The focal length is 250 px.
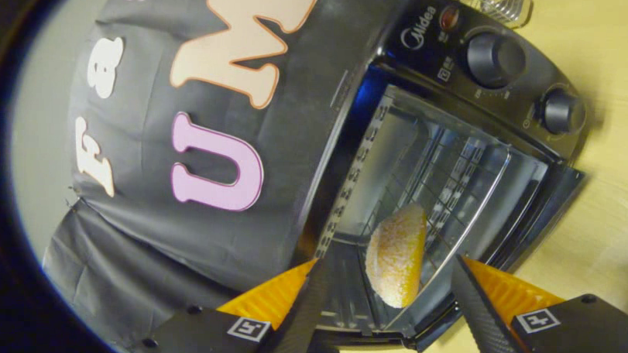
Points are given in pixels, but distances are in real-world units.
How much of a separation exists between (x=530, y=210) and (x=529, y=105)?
0.10 m

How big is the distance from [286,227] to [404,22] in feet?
2.43

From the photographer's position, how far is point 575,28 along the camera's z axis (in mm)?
117

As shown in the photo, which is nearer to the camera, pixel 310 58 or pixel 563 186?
pixel 563 186

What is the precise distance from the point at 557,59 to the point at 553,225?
21.8 centimetres

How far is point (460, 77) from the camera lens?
9.6 cm

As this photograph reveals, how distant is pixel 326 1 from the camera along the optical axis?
0.48m

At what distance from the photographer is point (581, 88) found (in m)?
0.12

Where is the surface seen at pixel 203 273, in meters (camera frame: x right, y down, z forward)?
(-0.486, 0.444, 0.903)

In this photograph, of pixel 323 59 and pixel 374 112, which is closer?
pixel 374 112

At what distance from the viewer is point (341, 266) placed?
0.31 meters

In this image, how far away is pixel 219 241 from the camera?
0.82 m

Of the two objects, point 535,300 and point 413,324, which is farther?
point 413,324

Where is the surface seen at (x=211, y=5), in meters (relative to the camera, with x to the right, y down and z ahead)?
(-0.329, -0.498, 0.490)

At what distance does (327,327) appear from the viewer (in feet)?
0.69

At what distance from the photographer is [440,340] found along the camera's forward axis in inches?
8.43

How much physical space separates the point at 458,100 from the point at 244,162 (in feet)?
2.10

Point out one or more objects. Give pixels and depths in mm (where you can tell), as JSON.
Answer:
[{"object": "black booth wall", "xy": [197, 208], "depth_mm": 776}, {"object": "wire rack", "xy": [445, 177]}, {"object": "black toaster oven", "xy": [492, 62], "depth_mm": 81}]
